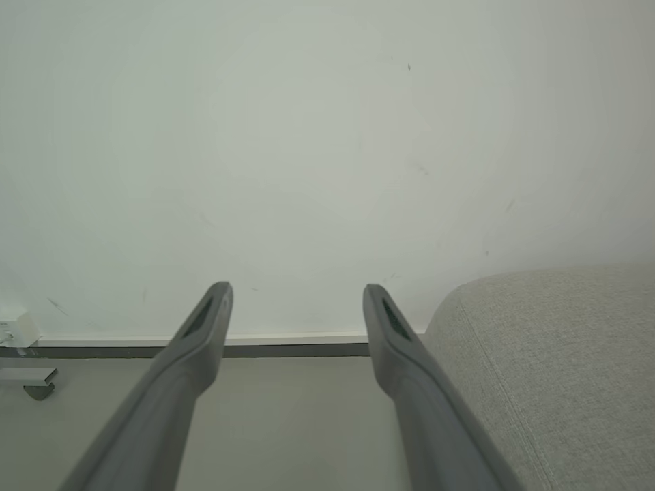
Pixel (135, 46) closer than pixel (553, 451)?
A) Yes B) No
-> B
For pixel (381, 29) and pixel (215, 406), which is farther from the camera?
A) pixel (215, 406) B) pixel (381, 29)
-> A
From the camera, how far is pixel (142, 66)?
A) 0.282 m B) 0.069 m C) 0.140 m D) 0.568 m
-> D
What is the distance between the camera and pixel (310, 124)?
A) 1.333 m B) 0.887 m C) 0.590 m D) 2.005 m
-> C
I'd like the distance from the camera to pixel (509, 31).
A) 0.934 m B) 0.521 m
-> B
